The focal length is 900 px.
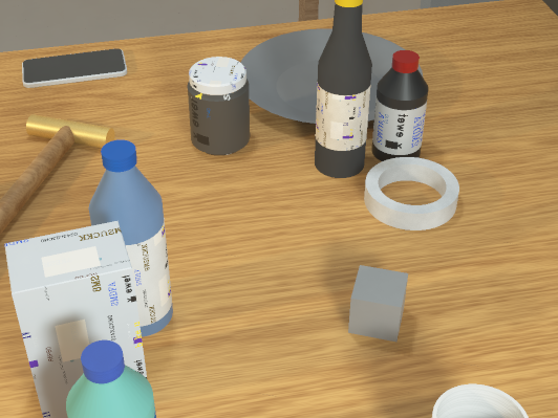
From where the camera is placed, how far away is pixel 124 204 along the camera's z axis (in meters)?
0.779

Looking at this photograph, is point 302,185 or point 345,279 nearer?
point 345,279

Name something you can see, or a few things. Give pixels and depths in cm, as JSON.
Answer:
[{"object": "box", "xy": [72, 306], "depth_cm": 71.2}, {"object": "bottle", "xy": [138, 231], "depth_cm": 79.0}, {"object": "hammer", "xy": [22, 189], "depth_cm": 101.5}]

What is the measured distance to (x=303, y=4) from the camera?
2.299m

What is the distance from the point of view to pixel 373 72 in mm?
1250

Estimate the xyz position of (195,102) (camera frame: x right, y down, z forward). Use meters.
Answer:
(-0.099, -0.127, 1.061)

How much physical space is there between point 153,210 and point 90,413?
211mm

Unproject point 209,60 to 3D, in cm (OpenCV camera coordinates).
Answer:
(-8.4, -18.0, 108.3)

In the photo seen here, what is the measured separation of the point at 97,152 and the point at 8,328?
30.1 cm

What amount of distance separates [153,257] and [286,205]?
0.249 metres

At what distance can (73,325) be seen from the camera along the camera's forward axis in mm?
725

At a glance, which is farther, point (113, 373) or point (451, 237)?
point (451, 237)

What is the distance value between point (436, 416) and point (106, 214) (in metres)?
0.324

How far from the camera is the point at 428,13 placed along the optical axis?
4.579 feet

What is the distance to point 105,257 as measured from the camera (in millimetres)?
716

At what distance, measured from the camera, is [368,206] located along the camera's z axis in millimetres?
1021

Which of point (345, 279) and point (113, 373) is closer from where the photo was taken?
point (113, 373)

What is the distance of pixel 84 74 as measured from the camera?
1238 mm
